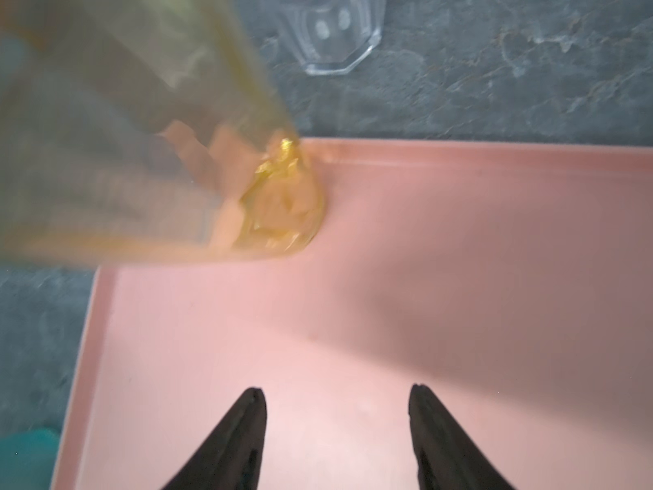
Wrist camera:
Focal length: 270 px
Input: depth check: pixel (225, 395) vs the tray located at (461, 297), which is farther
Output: Pixel (225, 395).
